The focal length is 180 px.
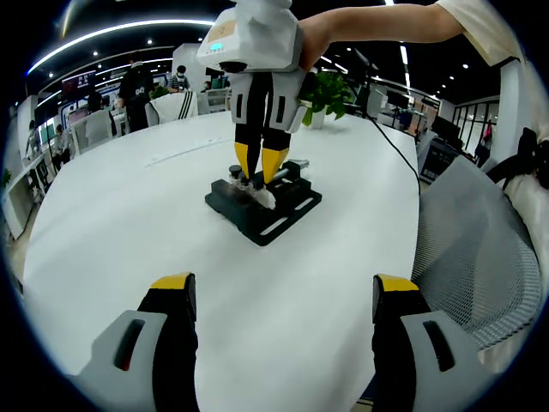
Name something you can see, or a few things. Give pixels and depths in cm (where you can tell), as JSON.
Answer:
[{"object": "vise", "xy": [283, 215], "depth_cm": 26.5}, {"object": "potted plant", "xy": [330, 90], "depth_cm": 66.0}, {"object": "grey mesh chair", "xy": [467, 258]}]

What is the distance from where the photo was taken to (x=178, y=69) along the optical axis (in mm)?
2676

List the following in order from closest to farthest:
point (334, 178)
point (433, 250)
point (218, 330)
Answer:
point (218, 330) < point (433, 250) < point (334, 178)

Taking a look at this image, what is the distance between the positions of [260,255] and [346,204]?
0.597 feet

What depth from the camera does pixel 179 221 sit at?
0.761ft

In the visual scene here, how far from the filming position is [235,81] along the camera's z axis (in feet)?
0.521

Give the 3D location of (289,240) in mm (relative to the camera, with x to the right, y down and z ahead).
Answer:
(10, 52, 228)

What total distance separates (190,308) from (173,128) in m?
0.886

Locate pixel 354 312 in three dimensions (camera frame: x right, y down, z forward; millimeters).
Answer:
(74, 115, 148)

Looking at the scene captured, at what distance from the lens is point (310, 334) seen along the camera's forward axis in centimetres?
13.0

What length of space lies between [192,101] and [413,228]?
1.272 m

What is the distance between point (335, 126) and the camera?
95.9 centimetres

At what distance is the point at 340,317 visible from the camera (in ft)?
0.474

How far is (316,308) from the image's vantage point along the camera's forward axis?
15.3 centimetres

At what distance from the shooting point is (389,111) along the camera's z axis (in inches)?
150.86

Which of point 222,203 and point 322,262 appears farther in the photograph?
point 222,203

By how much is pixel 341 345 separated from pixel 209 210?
246mm

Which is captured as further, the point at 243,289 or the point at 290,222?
the point at 290,222
